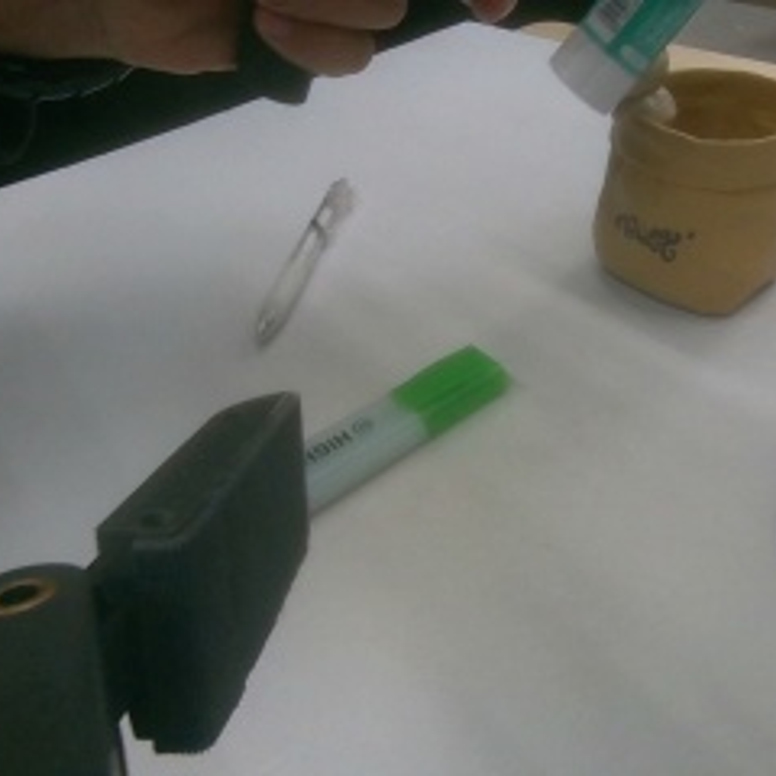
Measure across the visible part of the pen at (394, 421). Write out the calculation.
Real size ≈ 2.0 cm
Edges: (382, 402), (412, 449)
Apparent size = √((412 - 382)² + (449 - 402)²) = 56 px
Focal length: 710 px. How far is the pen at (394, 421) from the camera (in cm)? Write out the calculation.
Distance from the camera = focal length · real size / apparent size = 710 · 2.0 / 56 = 25.4 cm
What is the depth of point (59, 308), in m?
0.353
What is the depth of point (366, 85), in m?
0.549
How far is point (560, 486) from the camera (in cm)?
23.6
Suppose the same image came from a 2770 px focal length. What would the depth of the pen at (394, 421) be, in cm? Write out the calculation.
Distance from the camera = focal length · real size / apparent size = 2770 · 2.0 / 56 = 98.9 cm
